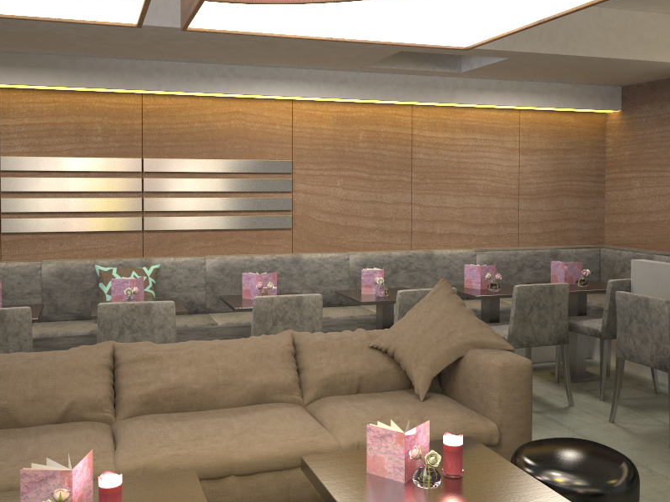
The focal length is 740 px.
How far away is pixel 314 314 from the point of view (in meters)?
4.00

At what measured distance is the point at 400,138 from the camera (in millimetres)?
5677

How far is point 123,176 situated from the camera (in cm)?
505

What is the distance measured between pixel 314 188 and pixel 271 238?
1.60 ft

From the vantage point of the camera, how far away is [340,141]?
552cm

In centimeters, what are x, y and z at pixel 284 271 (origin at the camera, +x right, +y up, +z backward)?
(-36, -14, -529)

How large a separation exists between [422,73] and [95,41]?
236cm

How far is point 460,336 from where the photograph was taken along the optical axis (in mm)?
3293

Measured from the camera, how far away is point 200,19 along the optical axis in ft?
8.07

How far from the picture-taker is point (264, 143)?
17.5 ft

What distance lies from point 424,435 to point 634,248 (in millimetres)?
4029

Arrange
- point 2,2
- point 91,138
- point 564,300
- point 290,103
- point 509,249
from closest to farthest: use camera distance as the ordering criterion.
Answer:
point 2,2 < point 564,300 < point 91,138 < point 290,103 < point 509,249

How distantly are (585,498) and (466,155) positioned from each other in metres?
3.85

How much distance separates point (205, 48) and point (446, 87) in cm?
199

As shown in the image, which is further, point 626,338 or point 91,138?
point 91,138

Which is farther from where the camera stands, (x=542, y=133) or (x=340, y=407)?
(x=542, y=133)

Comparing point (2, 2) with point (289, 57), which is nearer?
point (2, 2)

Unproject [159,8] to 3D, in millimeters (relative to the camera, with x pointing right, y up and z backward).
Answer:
(-917, 1268, -3799)

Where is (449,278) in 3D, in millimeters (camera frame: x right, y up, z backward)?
(883, -214, -5713)

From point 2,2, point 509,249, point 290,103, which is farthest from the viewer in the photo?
point 509,249

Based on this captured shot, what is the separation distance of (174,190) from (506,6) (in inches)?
132

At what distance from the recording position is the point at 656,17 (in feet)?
15.8

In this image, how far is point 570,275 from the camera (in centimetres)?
521
